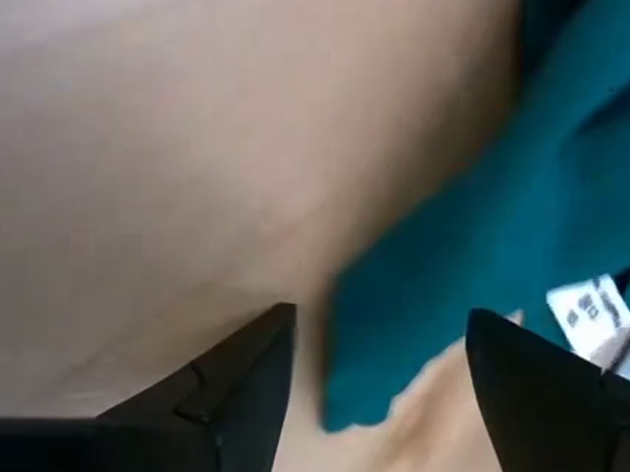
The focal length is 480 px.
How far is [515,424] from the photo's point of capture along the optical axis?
80 mm

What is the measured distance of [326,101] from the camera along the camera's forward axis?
9.4 cm

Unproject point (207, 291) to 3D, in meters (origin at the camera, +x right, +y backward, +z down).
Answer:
(-0.020, -0.091, 0.010)

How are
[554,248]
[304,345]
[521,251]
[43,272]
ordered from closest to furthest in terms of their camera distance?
[43,272], [304,345], [521,251], [554,248]

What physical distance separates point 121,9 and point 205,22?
13 millimetres

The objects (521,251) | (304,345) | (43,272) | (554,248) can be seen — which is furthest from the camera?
(554,248)

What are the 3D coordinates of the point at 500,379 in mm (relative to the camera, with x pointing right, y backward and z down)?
(34, -86, 26)

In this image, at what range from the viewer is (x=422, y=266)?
121 mm

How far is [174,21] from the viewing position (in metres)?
0.07

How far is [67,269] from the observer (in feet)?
0.24

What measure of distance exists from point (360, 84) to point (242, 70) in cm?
2.8

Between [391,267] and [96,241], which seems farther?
[391,267]

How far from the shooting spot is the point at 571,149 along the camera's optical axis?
159 millimetres

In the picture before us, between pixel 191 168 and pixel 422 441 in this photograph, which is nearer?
pixel 191 168

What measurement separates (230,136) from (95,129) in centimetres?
2.2

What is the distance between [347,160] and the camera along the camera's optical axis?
4.08 inches

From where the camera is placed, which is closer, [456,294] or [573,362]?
[573,362]

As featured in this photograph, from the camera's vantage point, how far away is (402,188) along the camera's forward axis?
0.394 feet

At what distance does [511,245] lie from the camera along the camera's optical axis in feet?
0.44

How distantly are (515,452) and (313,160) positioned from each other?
0.216 feet

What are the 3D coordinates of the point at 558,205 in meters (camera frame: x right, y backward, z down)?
(0.083, -0.159, -0.010)

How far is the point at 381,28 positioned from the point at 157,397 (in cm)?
8.0
